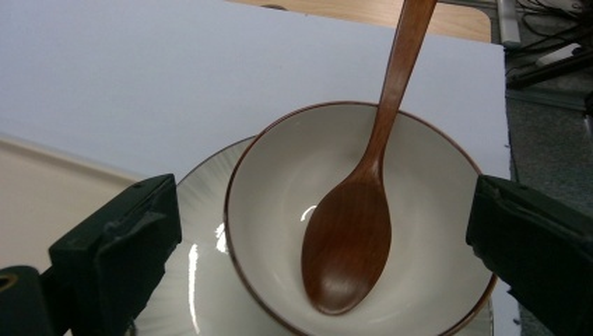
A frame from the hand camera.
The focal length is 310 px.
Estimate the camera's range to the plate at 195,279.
6.9 in
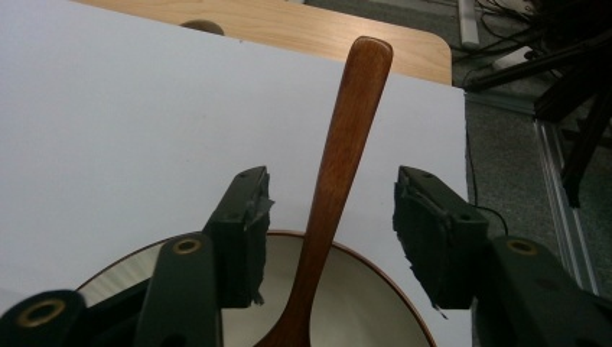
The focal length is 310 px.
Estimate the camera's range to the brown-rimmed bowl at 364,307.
4.9 in
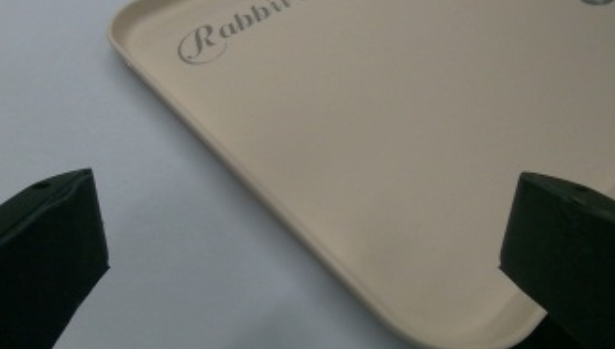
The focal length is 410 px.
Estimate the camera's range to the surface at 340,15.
10.3 in
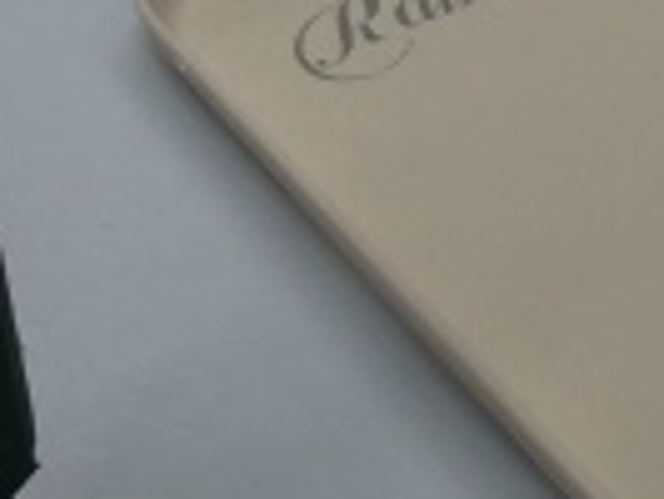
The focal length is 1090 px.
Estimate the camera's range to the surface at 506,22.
11.0 in
